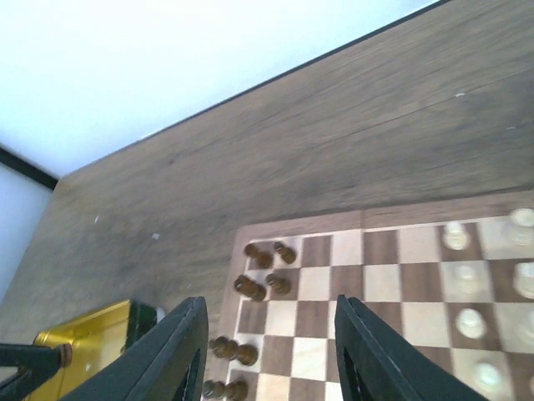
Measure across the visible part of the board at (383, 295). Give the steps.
Physical span ≈ 24.5 cm
Opposite edges: (224, 297), (520, 295)
Span in pixels = sqrt((520 - 224)^2 + (297 - 295)^2) = 296 px
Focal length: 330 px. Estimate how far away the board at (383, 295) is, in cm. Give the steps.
Depth = focal length * physical span / span in pixels = 330 * 24.5 / 296 = 27.3 cm
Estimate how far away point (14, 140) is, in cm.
70.7
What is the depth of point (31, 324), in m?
0.524
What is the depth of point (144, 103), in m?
0.619
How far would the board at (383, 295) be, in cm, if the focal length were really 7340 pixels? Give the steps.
Depth = focal length * physical span / span in pixels = 7340 * 24.5 / 296 = 607.5 cm
